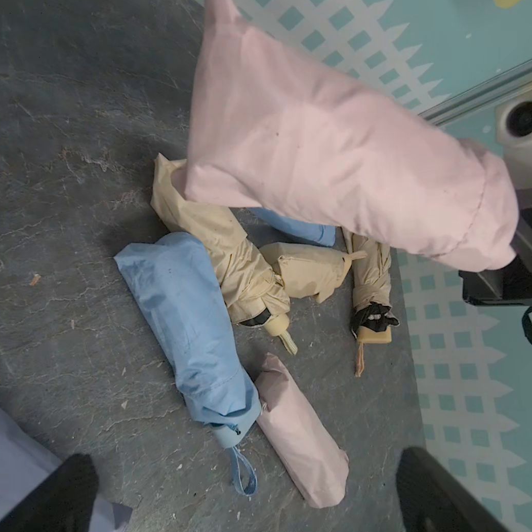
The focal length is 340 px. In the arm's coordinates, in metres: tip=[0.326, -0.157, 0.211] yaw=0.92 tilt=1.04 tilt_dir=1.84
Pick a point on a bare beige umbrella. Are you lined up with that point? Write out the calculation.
Bare beige umbrella: pixel (257, 300)
Where the gripper would land if it went straight down: (30, 425)
Offset right in the picture ≈ 0.167 m
Offset up in the picture ≈ 0.097 m
Picture right, in the arm's axes = (cos(yaw), sin(yaw)) = (cos(0.92), sin(0.92)) = (0.606, 0.796)
Picture up, in the arm's axes = (-sin(yaw), cos(yaw)) = (-0.796, 0.606)
Move = offset right × picture right + offset up × picture up = 0.167 × (0.606, 0.796) + 0.097 × (-0.796, 0.606) = (0.024, 0.192) m
New position = tip + move = (0.326, -0.157) + (0.024, 0.192) = (0.350, 0.035) m
Length of the move = √(0.024² + 0.192²) = 0.193 m
Lined up (within 0.02 m)? 0.193 ≥ 0.02, so no
